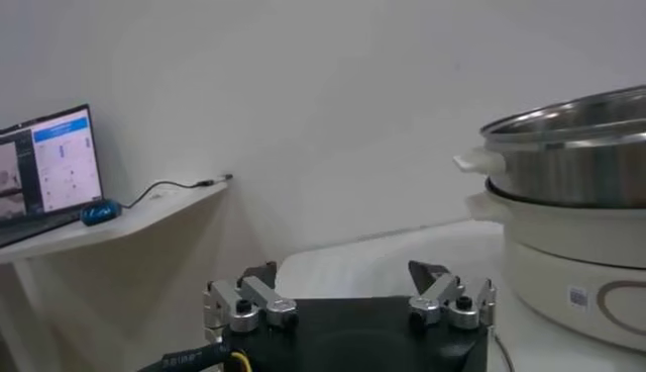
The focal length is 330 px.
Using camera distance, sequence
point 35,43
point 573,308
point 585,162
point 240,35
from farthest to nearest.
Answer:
point 35,43 → point 240,35 → point 573,308 → point 585,162

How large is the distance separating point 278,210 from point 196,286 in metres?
0.312

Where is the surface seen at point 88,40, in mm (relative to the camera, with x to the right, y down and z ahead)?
(-566, -351, 781)

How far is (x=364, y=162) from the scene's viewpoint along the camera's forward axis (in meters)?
0.739

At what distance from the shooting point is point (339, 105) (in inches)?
28.49

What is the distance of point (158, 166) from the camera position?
0.815 meters

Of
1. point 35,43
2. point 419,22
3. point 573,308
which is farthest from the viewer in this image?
point 35,43

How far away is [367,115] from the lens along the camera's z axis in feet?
2.358

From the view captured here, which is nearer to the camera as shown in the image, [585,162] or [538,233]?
[585,162]

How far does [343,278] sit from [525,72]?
21.33 inches

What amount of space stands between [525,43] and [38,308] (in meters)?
1.419

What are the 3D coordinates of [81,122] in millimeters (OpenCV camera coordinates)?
(-590, -159, 790)

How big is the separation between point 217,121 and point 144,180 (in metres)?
0.250

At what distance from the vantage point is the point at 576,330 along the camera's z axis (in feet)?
1.100

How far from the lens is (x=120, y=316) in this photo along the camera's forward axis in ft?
3.011

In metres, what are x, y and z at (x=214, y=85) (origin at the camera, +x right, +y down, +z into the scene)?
(-0.256, -0.236, 0.756)

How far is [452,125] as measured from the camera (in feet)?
2.289

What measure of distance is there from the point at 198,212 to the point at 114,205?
0.246m

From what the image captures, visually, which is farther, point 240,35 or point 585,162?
point 240,35

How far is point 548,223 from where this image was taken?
328 mm

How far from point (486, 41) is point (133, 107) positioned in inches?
31.65

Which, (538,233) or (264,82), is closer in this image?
(538,233)

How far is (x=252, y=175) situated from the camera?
2.568ft
